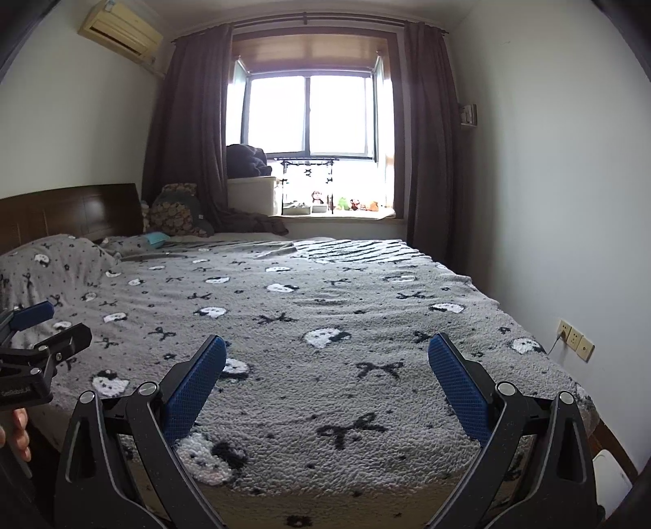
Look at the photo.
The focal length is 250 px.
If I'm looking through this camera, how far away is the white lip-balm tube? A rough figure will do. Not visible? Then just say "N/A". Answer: N/A
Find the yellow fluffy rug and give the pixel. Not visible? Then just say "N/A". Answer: N/A
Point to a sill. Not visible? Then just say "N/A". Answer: (346, 217)
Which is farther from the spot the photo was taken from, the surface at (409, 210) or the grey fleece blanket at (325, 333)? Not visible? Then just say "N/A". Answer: the surface at (409, 210)
